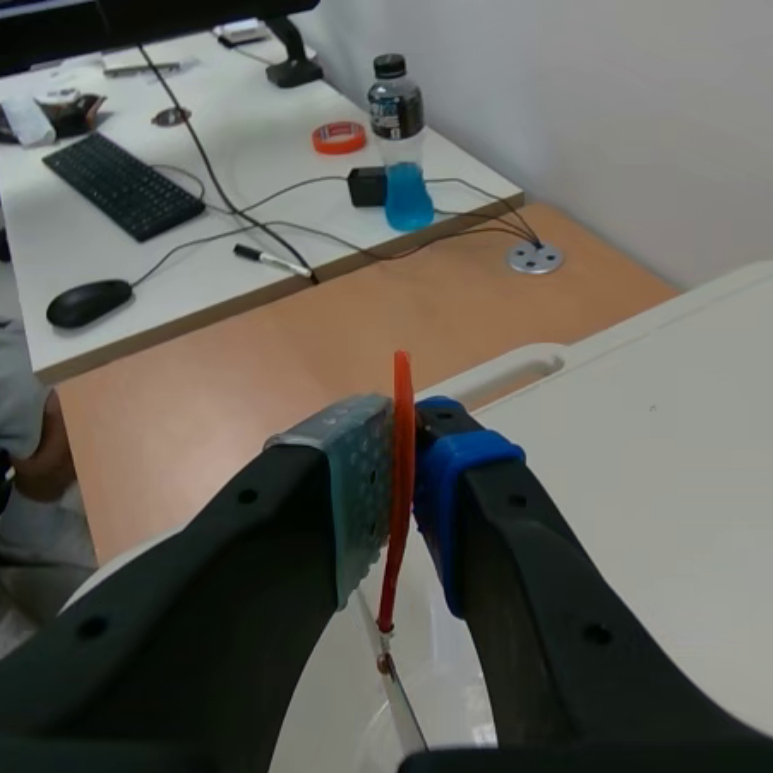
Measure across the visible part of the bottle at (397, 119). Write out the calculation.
Actual span ≈ 22.6 cm
Endpoints: (391, 54), (408, 229)
Span in pixels = √((408 − 391)² + (229 − 54)²) = 176 px
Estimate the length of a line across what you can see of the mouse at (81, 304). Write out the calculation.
Actual span ≈ 10.5 cm
Endpoints: (49, 321), (127, 282)
Span in pixels = √((127 − 49)² + (321 − 282)²) = 87 px
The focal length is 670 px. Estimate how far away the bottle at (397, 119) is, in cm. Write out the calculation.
Distance from the camera = focal length × actual span / span in pixels = 670 × 22.6 / 176 = 86.0 cm
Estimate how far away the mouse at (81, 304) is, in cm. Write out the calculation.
Distance from the camera = focal length × actual span / span in pixels = 670 × 10.5 / 87 = 80.9 cm
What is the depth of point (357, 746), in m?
0.275
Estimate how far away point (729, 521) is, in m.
0.340
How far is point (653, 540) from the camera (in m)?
0.335
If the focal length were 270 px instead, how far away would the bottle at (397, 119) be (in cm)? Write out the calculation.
Distance from the camera = focal length × actual span / span in pixels = 270 × 22.6 / 176 = 34.7 cm
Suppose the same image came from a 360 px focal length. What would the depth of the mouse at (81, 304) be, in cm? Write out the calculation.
Distance from the camera = focal length × actual span / span in pixels = 360 × 10.5 / 87 = 43.4 cm
